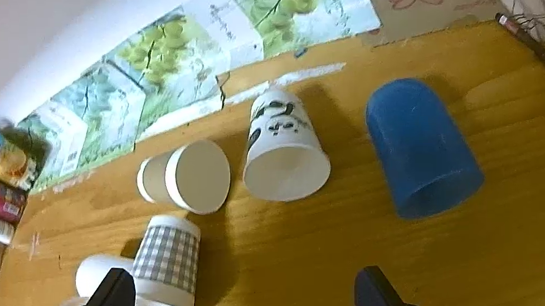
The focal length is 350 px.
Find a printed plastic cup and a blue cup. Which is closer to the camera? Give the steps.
Printed plastic cup: pixel (288, 167), depth ≈ 28.5 cm
Blue cup: pixel (431, 169), depth ≈ 20.2 cm
Comparison: 20.2 < 28.5
Closer to the camera: blue cup
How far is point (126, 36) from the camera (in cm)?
42.5
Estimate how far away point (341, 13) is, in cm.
38.2
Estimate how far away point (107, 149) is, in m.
0.52
